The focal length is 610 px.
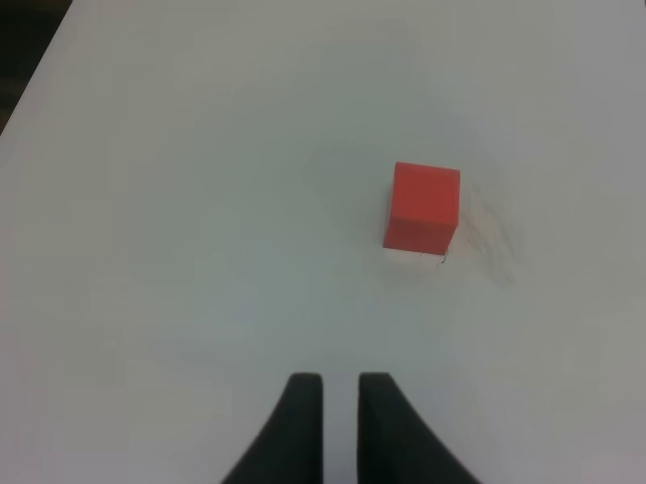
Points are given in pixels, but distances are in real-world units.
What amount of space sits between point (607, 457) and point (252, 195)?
256 millimetres

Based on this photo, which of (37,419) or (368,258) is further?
(368,258)

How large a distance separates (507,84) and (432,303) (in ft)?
0.62

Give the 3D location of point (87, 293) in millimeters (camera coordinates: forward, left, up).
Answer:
(370, 140, -33)

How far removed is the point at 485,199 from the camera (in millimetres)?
406

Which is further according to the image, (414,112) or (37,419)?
(414,112)

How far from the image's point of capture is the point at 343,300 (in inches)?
14.53

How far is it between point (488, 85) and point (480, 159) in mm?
70

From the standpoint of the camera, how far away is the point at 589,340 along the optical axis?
35.8 cm

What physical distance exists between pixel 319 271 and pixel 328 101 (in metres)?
0.14

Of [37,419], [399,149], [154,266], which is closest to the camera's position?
[37,419]

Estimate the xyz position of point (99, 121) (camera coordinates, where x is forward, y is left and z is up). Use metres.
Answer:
(0.436, 0.157, 0.083)

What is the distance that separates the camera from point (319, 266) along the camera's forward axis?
38.0 centimetres

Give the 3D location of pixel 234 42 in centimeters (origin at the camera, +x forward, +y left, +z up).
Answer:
(47.7, 6.7, 15.1)

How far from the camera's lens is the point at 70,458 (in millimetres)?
325

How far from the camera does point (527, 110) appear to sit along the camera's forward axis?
1.458 ft

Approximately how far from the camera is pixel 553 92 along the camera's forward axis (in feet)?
1.49

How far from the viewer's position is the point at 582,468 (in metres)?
0.32

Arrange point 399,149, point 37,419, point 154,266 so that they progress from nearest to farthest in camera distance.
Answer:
point 37,419 → point 154,266 → point 399,149

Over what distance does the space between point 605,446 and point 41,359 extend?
31.2cm

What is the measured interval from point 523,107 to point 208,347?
27.9 centimetres

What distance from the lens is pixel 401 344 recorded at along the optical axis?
0.36 meters
